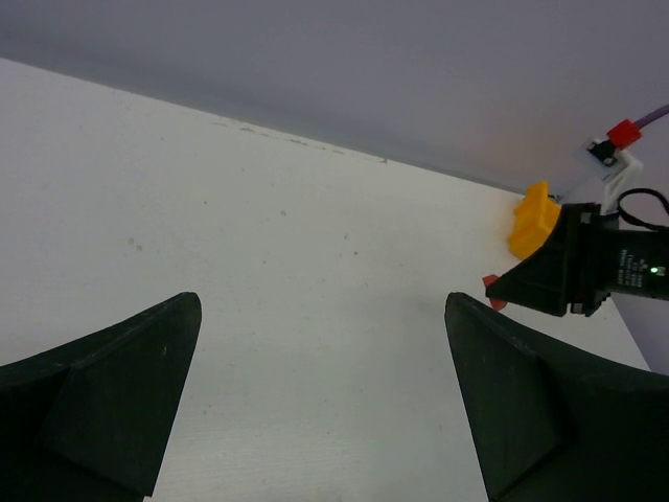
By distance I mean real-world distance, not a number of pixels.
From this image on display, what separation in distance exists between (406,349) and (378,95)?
39.3cm

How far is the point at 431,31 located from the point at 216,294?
0.457 m

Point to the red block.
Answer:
(490,281)

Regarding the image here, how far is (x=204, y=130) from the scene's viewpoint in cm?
55.4

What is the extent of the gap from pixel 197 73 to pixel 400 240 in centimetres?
37.4

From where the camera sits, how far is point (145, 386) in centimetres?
11.0

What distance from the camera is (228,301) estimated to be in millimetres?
431

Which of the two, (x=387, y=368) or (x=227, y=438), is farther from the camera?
(x=387, y=368)

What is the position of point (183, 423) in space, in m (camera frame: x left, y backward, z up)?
(0.136, -0.350, -0.146)

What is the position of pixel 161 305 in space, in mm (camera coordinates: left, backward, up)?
(57, -128, -16)

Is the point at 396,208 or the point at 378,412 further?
the point at 396,208

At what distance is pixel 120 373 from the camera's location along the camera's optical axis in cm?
9.7

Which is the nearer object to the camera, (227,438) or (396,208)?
(227,438)

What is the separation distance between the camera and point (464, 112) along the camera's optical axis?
683 mm

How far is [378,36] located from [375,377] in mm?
451

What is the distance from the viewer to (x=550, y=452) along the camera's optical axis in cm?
7.7

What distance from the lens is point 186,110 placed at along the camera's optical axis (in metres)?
0.561

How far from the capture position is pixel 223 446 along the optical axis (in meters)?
0.353
